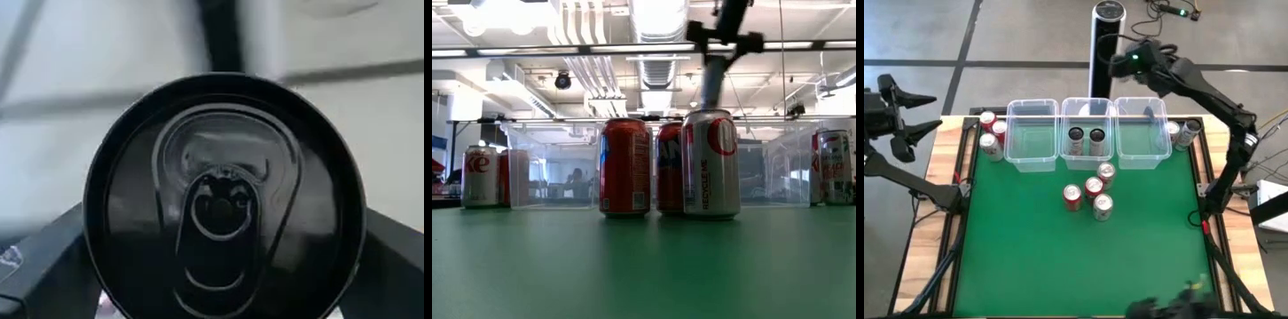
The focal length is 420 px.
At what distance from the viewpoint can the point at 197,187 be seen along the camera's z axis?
0.281 ft

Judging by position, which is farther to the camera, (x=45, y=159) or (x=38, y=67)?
(x=38, y=67)

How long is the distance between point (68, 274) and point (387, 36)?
75.59 inches

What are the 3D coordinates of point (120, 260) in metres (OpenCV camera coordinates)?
(-0.019, 0.021, 0.085)

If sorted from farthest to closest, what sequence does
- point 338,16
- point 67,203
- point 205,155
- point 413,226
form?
1. point 338,16
2. point 67,203
3. point 413,226
4. point 205,155

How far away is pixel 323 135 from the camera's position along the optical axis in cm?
8.7

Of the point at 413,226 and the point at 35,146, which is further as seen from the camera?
the point at 35,146

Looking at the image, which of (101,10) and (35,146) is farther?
(101,10)

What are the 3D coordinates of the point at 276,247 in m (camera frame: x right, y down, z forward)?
(0.013, 0.018, 0.086)

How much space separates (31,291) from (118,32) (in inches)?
83.17

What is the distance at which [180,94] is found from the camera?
88 mm

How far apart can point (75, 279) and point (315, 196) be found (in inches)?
1.99

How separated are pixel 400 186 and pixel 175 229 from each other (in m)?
1.44

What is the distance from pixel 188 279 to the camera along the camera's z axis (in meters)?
0.09

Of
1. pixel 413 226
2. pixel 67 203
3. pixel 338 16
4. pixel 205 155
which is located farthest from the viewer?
pixel 338 16

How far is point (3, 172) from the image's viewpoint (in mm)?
1650

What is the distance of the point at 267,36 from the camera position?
77.7cm

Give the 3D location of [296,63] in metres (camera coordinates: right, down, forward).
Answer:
(0.354, -0.404, 1.758)

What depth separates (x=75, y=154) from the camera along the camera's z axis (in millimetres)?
1650

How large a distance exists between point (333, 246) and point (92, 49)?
2.07 m

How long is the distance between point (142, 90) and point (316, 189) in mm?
1757

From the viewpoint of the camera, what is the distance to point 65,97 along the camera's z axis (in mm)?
1817

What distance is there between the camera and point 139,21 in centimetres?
204.7
